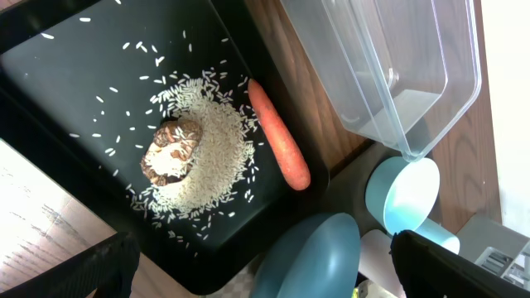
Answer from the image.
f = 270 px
### Is the carrot too wide to fit between gripper fingers that open to 0.91 cm?
yes

### i need to know: does the carrot go farther from the camera or closer to the camera when it's moved to the black tray at (61, 70)?
closer

### vertically in the picture, does the black tray at (61, 70) go down or up to reach the carrot?
down

### Considering only horizontal position, should the black tray at (61, 70) be moved right or left to be centred in the frame?
right

### In the wrist camera image, does the black tray at (61, 70) need to be moved right or left to be at the carrot?
right

